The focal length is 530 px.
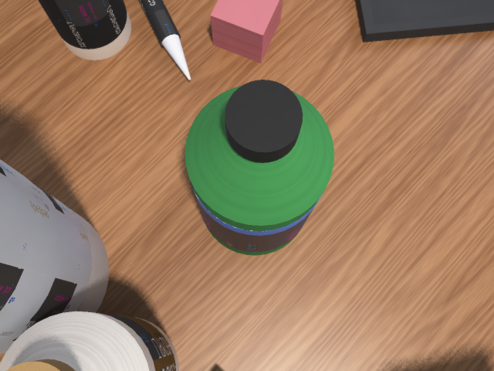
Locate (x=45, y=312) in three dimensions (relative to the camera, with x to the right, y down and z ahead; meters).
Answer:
(-0.092, 0.058, 0.241)

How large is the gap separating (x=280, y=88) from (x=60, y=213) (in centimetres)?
12.6

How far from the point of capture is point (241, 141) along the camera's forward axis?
7.86 inches

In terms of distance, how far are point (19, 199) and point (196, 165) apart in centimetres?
7.4

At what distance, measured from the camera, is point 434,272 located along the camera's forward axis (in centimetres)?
33.0

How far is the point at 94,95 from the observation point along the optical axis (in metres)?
0.359

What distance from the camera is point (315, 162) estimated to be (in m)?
0.231

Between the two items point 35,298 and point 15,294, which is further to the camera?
point 35,298

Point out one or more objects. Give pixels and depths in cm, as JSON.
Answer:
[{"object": "block", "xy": [245, 25], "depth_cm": 33.3}]

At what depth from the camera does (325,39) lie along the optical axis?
37.2 cm

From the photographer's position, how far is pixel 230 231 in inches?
10.48

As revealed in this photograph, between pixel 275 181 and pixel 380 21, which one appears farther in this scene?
pixel 380 21

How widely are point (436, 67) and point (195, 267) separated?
0.704ft

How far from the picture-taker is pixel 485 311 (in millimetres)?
324

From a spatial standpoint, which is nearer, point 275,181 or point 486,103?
point 275,181

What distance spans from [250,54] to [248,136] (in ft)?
0.575

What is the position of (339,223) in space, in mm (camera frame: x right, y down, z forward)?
(59, 24, 338)

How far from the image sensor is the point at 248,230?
249 mm
